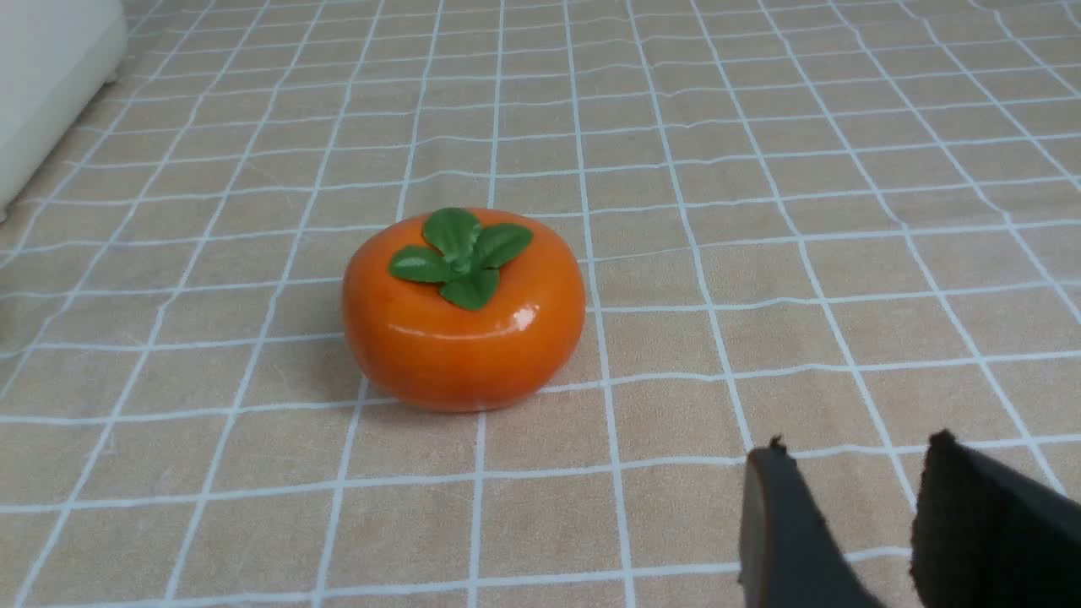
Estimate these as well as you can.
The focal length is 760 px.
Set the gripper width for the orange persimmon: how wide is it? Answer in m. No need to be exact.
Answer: About 0.09m
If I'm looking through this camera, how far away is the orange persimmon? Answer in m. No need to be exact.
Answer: About 0.25m
